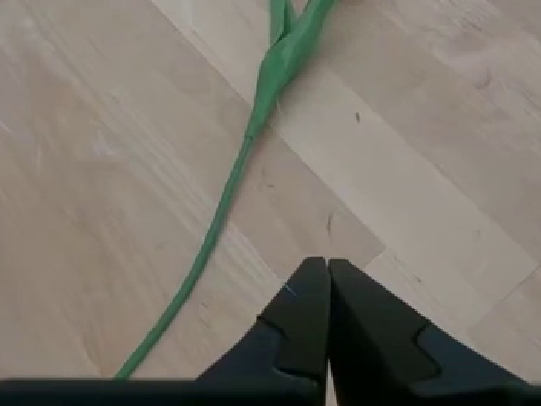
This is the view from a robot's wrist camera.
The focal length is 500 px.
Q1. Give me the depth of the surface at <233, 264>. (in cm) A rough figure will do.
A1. The camera is 24 centimetres from the surface at <233, 264>.

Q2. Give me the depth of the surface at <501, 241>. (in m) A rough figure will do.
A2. I'd say 0.23 metres.

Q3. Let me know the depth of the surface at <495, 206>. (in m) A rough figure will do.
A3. About 0.23 metres from the camera.

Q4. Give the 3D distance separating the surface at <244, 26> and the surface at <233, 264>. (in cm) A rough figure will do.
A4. I'd say 14 centimetres.

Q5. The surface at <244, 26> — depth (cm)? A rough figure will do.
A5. It's roughly 29 centimetres from the lens.

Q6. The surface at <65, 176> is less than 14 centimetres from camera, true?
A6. no

